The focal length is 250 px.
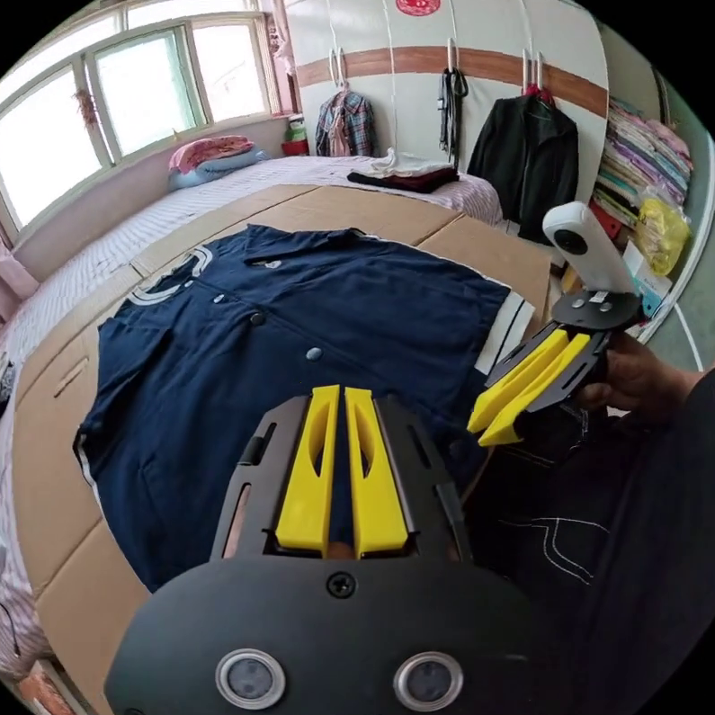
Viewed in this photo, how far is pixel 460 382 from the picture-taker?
32.5 cm

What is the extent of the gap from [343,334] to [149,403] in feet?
1.052

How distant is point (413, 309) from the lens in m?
0.418

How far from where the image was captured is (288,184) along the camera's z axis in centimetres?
111.8

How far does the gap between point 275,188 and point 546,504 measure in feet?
4.866

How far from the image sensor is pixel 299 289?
45.5 centimetres

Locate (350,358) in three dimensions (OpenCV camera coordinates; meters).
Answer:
(-0.010, 0.001, 0.346)

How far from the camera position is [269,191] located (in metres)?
1.061

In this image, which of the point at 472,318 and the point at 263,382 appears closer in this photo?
the point at 263,382

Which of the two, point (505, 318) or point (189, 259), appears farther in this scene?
point (189, 259)

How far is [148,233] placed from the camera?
104.0 cm

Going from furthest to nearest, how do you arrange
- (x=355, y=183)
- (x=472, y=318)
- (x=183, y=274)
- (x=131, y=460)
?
1. (x=355, y=183)
2. (x=183, y=274)
3. (x=472, y=318)
4. (x=131, y=460)

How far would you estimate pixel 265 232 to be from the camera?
641 mm

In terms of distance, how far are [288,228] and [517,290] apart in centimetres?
63.3

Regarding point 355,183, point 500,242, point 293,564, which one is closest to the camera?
point 293,564

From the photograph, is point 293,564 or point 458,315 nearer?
point 293,564

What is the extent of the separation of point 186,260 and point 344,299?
53.1 centimetres

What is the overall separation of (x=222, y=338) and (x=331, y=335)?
0.174 m

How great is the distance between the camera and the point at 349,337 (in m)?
0.375

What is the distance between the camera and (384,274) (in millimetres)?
485

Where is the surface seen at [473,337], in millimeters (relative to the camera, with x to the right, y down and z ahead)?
(182, -34, 379)

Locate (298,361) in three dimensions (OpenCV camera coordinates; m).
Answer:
(-0.081, 0.005, 0.342)

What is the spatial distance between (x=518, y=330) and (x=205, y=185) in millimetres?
2404
